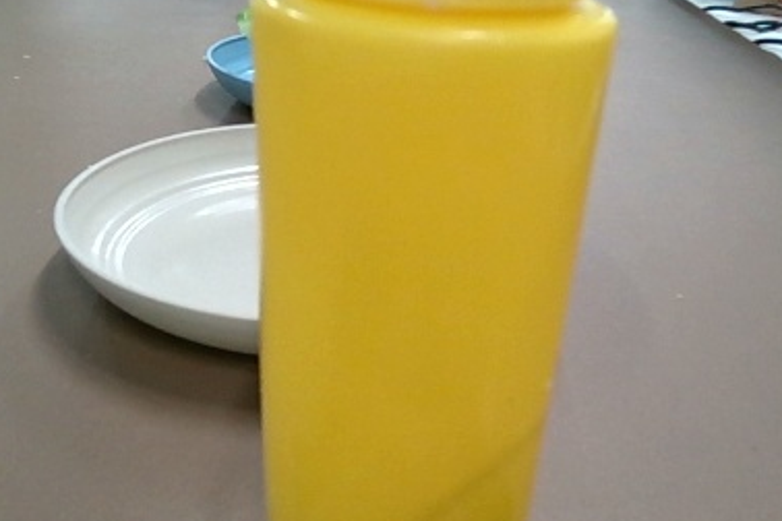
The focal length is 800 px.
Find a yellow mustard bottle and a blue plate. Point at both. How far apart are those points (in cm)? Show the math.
Yellow mustard bottle: at (433, 44), depth ≈ 8.4 cm
Blue plate: at (230, 54), depth ≈ 53.0 cm
Offset in the image plane ≈ 17.8 cm
Depth offset = 53.0 − 8.4 = 44.6 cm
Straight-line distance = √(offset in the image plane² + depth offset²) = √(17.8² + 44.6²) = 48.0 cm
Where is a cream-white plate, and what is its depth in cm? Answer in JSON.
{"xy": [158, 224], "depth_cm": 33.2}
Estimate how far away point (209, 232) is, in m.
0.334
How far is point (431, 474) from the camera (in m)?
0.115
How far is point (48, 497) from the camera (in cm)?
20.4
